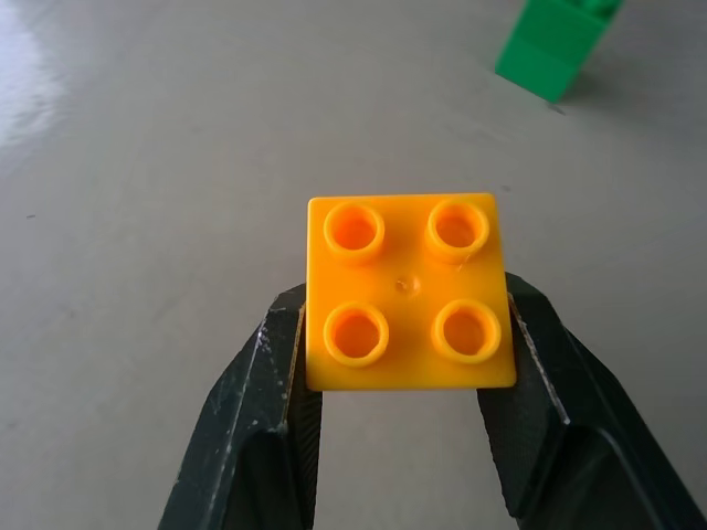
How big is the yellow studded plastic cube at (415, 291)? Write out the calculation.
Actual span ≈ 3.4 cm
Opposite edges: (307, 293), (505, 290)
Span in the image = √((505 − 307)² + (293 − 290)²) = 198 px
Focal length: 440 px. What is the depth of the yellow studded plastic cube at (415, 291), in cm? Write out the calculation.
Depth = focal length × actual span ÷ span in the image = 440 × 3.4 ÷ 198 = 7.6 cm
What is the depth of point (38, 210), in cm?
13.3
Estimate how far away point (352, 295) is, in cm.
7.4
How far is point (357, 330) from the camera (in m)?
0.072
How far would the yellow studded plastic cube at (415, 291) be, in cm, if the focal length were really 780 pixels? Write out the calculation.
Depth = focal length × actual span ÷ span in the image = 780 × 3.4 ÷ 198 = 13.4 cm
